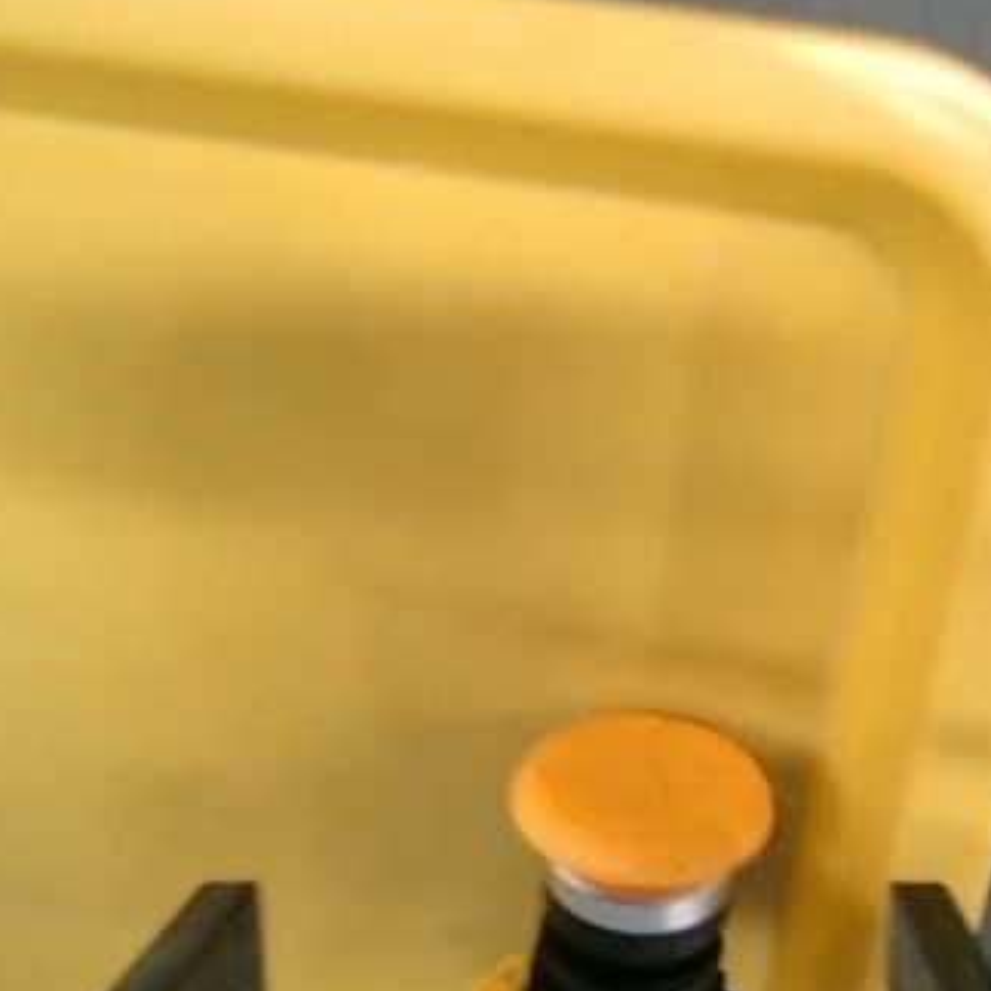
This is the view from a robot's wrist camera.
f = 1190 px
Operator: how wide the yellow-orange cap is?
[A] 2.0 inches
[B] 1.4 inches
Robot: B
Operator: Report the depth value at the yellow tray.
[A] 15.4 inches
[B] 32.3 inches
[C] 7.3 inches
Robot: C
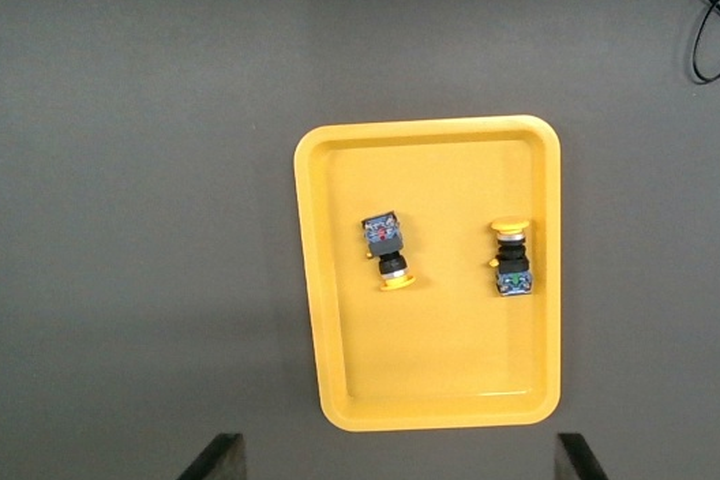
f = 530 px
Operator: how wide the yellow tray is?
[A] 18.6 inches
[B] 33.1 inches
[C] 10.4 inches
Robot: C
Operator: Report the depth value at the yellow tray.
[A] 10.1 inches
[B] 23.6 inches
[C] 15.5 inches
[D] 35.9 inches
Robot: B
